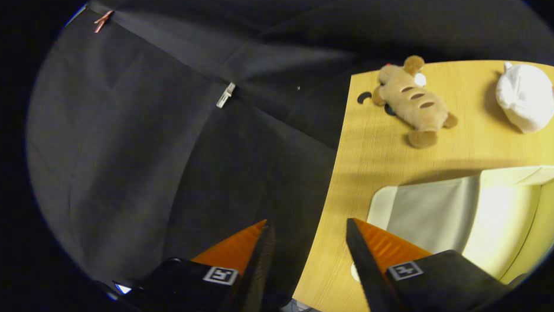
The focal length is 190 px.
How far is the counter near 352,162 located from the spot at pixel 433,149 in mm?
approximately 209 mm

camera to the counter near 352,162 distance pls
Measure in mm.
approximately 465 mm

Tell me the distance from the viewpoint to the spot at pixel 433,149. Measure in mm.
approximately 307 mm

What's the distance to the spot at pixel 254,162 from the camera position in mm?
approximately 701 mm

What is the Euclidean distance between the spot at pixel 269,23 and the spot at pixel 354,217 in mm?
approximately 636 mm

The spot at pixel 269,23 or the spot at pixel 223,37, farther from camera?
the spot at pixel 223,37

